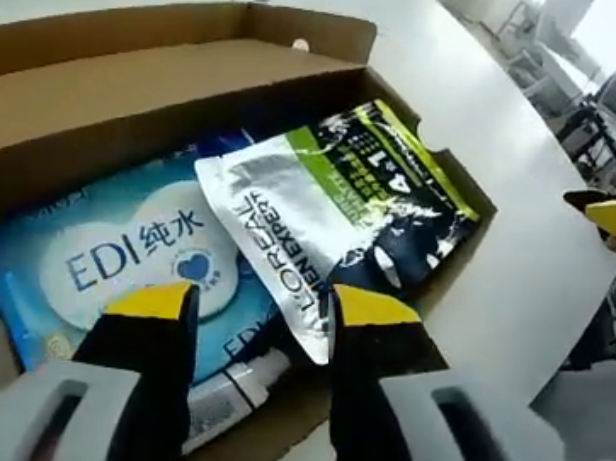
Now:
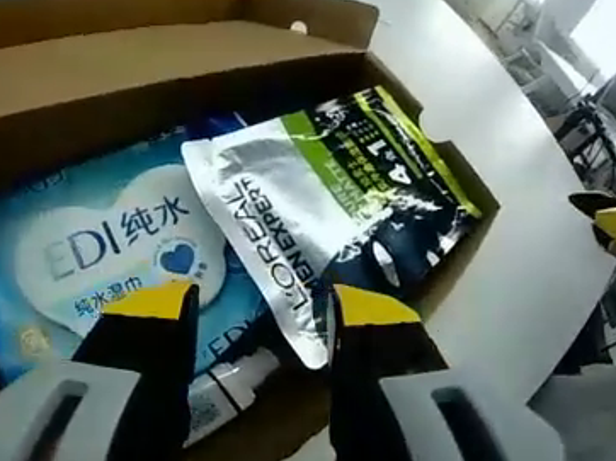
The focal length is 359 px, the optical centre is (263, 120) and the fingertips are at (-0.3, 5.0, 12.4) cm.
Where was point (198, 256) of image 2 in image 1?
[212, 264]
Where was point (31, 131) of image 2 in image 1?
[51, 152]
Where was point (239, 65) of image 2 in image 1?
[245, 85]
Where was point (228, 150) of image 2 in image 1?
[238, 166]
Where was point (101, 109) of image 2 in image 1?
[118, 130]
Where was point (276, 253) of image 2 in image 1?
[285, 260]
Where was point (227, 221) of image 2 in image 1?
[238, 232]
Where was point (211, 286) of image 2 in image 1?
[225, 292]
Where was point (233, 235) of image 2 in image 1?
[245, 244]
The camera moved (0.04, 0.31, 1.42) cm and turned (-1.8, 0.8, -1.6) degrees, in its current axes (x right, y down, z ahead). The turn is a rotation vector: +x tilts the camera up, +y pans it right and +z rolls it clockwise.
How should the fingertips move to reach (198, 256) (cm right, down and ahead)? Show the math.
In image 1: (212, 264)
Lens distortion: small
Corrected for the turn = (212, 264) rotated by (1.8, -0.8, 1.6) degrees = (204, 250)
Shift in x = 204 - 198 = 6 px, too small to triangulate
Estimated depth ~ 15.6 cm
Right of the camera ~ -3.0 cm
Down from the camera ~ 6.2 cm
From the fingertips = (right, down, depth) - fingertips = (-3.0, 6.2, 15.6) - (-0.3, 5.0, 12.4) = (-2.7, 1.2, 3.2) cm
Between the fingers? no
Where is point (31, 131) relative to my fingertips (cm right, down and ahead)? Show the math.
In image 1: (51, 152)
Lens distortion: too large to triangulate
Estimated depth ~ 13.1 cm
Right of the camera ~ -10.0 cm
Down from the camera ~ 0.5 cm
From the fingertips = (right, down, depth) - fingertips = (-10.0, 0.5, 13.1) - (-0.3, 5.0, 12.4) = (-9.7, -4.5, 0.7) cm
Between the fingers? no
